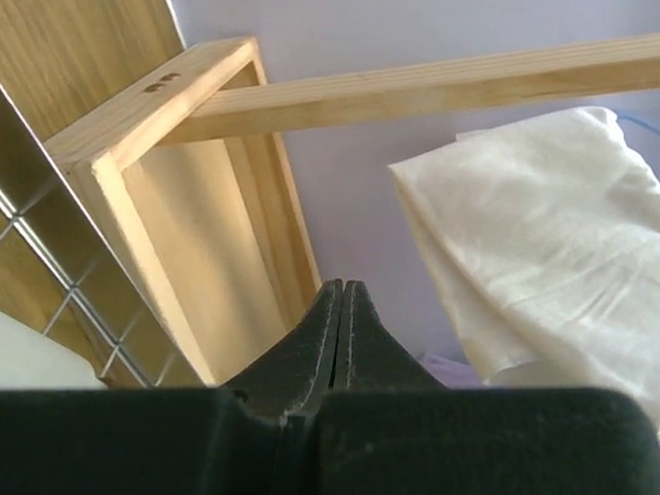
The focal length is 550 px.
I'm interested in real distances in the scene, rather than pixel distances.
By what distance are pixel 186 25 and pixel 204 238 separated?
0.17 meters

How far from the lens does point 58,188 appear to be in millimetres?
209

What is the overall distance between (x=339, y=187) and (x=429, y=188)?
4.98 inches

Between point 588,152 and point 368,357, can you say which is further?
point 588,152

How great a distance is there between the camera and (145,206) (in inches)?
14.10

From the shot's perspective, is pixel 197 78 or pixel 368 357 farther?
pixel 197 78

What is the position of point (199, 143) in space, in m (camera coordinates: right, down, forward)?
(-0.102, -0.082, 0.430)

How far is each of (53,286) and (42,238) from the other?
0.237ft

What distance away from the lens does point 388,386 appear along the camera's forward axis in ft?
0.25

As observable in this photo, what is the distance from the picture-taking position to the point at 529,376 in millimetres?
307

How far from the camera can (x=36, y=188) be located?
0.678 ft

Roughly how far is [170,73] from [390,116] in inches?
5.96

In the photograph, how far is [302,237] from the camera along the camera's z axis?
0.52 metres

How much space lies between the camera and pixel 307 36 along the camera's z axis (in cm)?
42.7

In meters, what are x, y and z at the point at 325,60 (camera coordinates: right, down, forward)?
(-0.003, -0.153, 0.436)

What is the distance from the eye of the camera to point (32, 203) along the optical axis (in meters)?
0.21

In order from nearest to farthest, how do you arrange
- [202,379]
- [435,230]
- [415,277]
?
1. [202,379]
2. [435,230]
3. [415,277]

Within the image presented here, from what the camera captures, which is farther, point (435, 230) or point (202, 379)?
point (435, 230)

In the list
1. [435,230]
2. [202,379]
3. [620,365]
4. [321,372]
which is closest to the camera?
[321,372]

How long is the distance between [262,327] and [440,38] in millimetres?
304

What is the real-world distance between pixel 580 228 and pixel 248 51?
10.79 inches

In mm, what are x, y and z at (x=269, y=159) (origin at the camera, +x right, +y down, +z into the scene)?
(-52, -77, 475)

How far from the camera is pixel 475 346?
32.1cm
